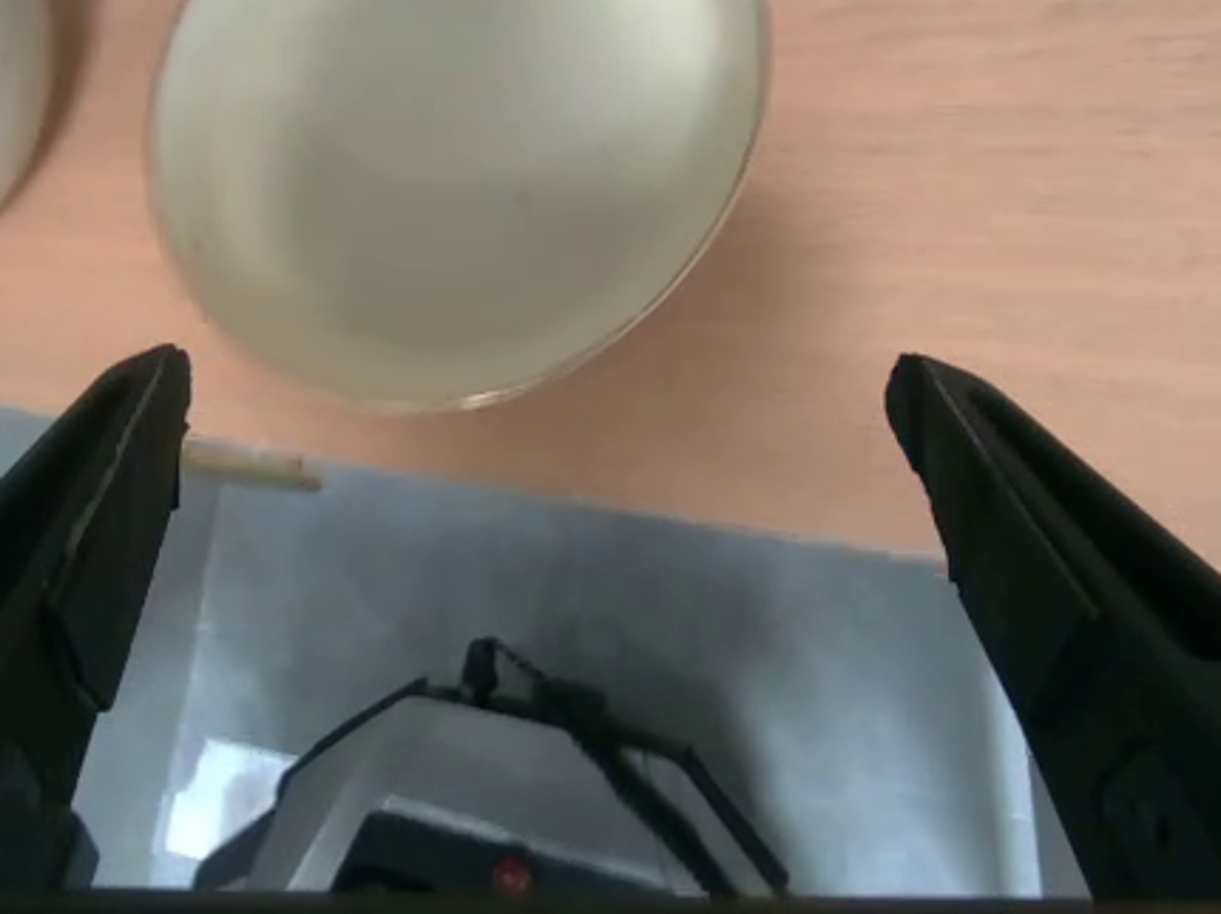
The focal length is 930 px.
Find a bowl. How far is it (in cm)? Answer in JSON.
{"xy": [464, 80], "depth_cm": 24.0}
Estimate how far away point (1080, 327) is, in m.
0.193
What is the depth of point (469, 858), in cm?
82.1
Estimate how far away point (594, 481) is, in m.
0.212
